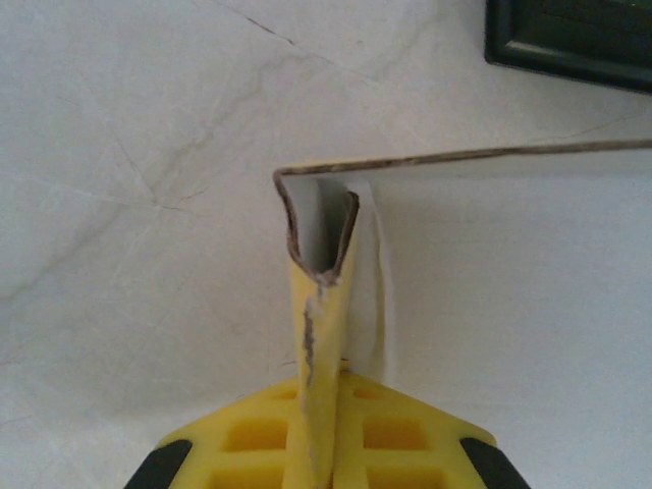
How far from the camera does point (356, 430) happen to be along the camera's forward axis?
66mm

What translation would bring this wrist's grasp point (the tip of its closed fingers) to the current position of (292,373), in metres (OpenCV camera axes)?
(-0.009, 0.005, 0.034)

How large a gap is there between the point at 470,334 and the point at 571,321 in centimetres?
4.3

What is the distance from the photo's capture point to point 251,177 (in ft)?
0.422

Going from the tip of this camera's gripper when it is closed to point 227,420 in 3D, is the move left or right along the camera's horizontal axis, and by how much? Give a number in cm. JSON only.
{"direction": "left", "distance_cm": 1.7}

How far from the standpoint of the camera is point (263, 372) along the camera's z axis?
124 mm

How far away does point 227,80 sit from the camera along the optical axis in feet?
0.425

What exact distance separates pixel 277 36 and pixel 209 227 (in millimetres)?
69

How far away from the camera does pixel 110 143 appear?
0.396 ft

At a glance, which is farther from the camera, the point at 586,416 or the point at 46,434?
the point at 586,416

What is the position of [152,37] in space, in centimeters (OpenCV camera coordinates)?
(-5.3, -6.6, 12.6)

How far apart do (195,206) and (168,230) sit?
11 mm

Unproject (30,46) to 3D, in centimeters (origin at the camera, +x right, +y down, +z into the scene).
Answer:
(-8.7, -6.0, 11.8)

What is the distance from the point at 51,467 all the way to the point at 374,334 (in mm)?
101

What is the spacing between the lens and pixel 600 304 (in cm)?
15.2

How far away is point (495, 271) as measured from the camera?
14.4 cm

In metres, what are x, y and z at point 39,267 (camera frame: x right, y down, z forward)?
(-0.081, 0.006, 0.114)

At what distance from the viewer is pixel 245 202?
5.02 inches

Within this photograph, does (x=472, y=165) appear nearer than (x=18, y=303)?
No

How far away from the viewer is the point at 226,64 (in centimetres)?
13.0

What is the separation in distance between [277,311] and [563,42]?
0.458 ft

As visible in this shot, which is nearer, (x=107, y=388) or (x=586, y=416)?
(x=107, y=388)

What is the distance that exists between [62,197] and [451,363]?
0.135 metres

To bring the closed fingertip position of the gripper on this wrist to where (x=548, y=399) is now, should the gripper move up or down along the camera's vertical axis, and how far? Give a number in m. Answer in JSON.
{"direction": "down", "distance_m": 0.021}

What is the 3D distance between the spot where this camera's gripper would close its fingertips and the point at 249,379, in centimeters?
3.9
